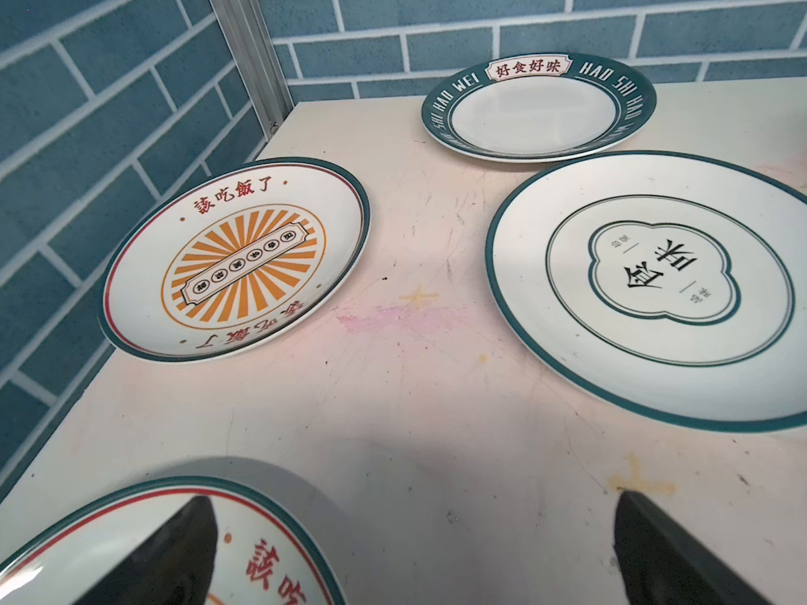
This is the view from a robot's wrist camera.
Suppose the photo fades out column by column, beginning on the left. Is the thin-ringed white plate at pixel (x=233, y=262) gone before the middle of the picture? yes
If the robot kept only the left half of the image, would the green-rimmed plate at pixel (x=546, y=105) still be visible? no
